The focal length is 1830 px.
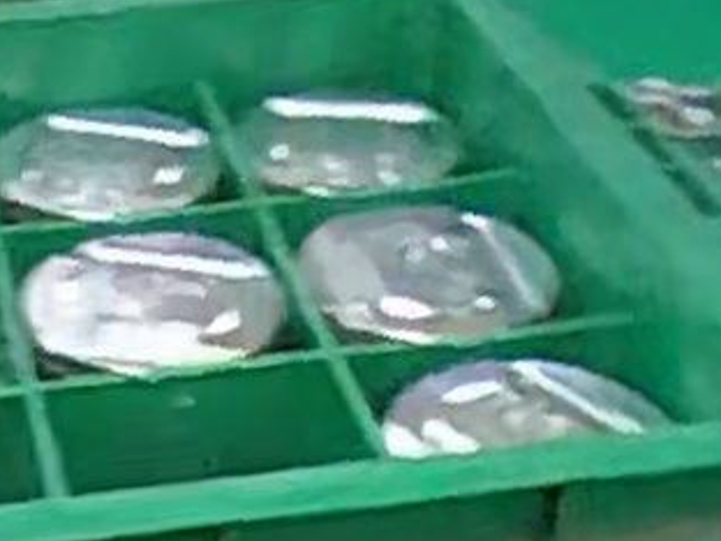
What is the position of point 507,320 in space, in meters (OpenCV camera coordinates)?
(0.047, 0.016, 0.597)

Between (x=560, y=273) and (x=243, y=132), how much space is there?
0.550 feet

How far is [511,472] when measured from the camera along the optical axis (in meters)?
0.462

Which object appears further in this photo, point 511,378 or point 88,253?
point 88,253

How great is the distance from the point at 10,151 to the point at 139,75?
2.27 inches

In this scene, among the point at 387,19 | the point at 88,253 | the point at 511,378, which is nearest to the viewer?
the point at 511,378

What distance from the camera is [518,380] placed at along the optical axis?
1.852 ft

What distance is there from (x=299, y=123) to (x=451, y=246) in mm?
119

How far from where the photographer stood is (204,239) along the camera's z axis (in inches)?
25.10

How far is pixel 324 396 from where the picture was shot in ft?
1.844

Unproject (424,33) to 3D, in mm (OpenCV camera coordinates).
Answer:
(23, -87, 682)

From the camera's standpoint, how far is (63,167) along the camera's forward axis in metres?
0.681

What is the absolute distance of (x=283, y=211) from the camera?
0.650 meters

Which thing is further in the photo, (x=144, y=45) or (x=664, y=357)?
(x=144, y=45)

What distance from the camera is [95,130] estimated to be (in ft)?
2.282

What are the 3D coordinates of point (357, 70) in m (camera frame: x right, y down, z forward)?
(-0.002, -0.076, 0.705)

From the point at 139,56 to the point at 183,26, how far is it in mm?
20

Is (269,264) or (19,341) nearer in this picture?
(19,341)

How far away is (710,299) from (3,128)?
29.1 cm

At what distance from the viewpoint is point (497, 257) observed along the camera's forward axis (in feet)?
2.031

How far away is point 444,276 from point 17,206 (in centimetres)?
15.3

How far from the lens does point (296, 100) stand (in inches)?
28.21

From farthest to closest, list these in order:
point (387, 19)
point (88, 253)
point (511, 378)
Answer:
point (387, 19) > point (88, 253) > point (511, 378)
